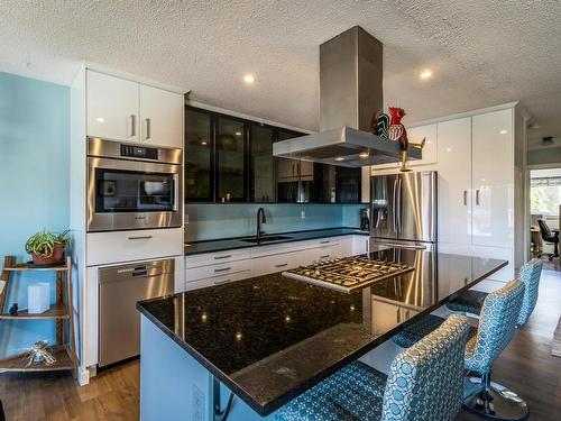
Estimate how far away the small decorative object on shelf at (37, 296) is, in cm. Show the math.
Opposite edges: (38, 283), (38, 314)
True size: about 23.5 cm
Apparent size = 314 - 283 = 31 px
Focal length: about 300 px
Depth = focal length * true size / apparent size = 300 * 23.5 / 31 = 227.4 cm
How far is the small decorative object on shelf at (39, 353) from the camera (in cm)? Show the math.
Opposite edges: (26, 359), (56, 359)
True size: about 22.2 cm
Apparent size = 56 - 26 = 30 px
Depth = focal length * true size / apparent size = 300 * 22.2 / 30 = 222.0 cm
